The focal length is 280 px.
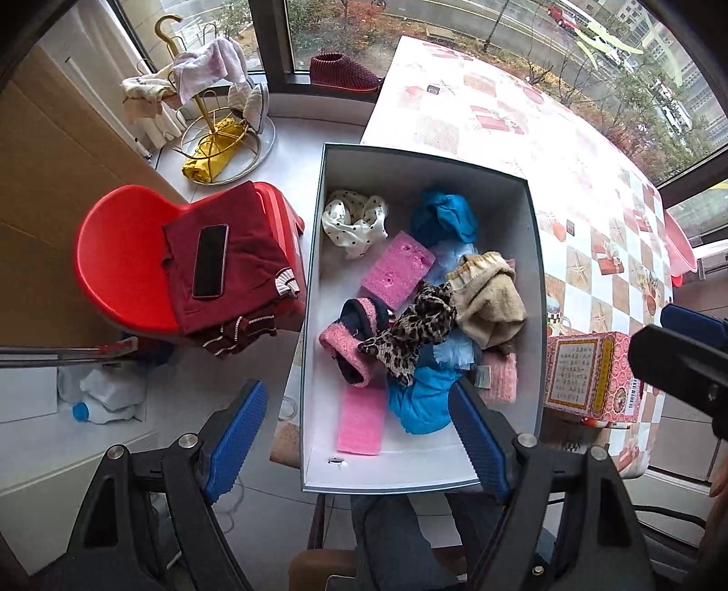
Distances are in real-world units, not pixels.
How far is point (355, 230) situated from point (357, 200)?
0.065 meters

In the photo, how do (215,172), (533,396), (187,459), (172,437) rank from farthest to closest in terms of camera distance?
1. (215,172)
2. (172,437)
3. (533,396)
4. (187,459)

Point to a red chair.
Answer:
(113, 254)

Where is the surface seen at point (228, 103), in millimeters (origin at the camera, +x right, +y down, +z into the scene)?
(-466, -749, 725)

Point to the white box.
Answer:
(318,272)

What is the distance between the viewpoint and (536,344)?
214 millimetres

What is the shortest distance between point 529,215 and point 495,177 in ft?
0.166

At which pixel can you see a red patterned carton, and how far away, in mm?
(587, 372), 183 mm

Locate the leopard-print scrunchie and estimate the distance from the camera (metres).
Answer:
(414,327), 0.215 metres

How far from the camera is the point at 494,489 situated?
0.062m

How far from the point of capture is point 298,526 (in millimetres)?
751

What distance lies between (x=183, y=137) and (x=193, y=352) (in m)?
0.774

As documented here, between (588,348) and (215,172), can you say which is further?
(215,172)

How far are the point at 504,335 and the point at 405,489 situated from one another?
15.8 centimetres

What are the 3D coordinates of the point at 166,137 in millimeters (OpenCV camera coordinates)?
(-830, -753, 829)

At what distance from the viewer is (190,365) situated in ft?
2.618

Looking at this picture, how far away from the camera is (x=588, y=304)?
0.317m

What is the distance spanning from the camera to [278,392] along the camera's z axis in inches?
32.03

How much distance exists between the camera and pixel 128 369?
2.288 feet

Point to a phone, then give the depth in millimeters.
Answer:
[209,259], 527 millimeters

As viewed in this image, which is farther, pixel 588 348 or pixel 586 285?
pixel 586 285

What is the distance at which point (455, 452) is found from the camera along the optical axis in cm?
26.2

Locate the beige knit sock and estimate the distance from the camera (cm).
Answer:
(489, 296), 21.7 cm
